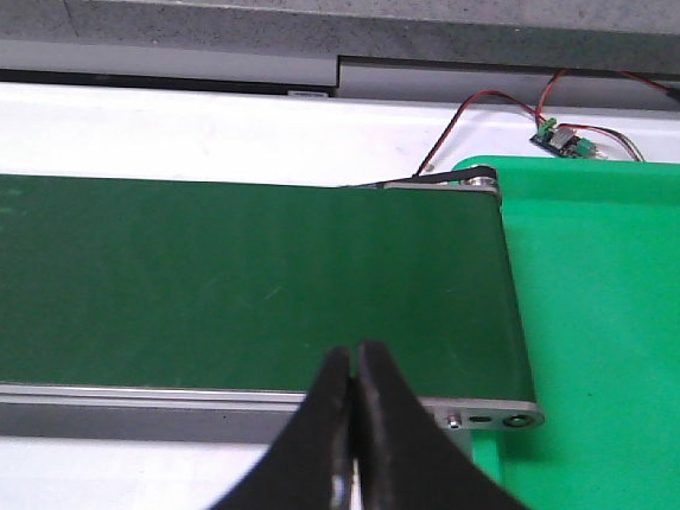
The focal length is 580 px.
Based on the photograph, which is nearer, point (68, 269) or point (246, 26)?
point (68, 269)

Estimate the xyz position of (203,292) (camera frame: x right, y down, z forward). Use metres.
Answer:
(-0.078, 0.021, 0.338)

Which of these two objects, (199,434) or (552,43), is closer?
(199,434)

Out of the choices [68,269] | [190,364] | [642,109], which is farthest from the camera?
[642,109]

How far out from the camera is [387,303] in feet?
1.108

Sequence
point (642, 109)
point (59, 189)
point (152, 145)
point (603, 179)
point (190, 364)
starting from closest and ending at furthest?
point (190, 364), point (59, 189), point (603, 179), point (152, 145), point (642, 109)

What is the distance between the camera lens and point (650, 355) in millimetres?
393

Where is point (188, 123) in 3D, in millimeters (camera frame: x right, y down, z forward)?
(-137, -118, 526)

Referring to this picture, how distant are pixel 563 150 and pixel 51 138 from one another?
44.4 cm

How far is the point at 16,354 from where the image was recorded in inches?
12.28

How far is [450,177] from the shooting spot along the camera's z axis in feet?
1.329

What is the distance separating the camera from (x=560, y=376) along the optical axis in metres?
0.382

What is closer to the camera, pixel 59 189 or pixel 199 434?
pixel 199 434

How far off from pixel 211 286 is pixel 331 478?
279 mm

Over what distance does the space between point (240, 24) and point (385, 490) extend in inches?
18.97

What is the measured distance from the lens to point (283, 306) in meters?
0.334

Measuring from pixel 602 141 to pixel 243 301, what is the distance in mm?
373

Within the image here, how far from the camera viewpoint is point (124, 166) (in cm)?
49.0

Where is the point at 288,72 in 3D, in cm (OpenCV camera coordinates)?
(-4.8, -17.3, 55.0)

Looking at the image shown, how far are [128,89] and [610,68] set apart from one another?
43.8 cm

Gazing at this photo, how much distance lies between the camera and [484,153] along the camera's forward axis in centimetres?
51.3

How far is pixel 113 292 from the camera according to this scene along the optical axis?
13.23 inches

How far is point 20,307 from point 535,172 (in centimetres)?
36.9
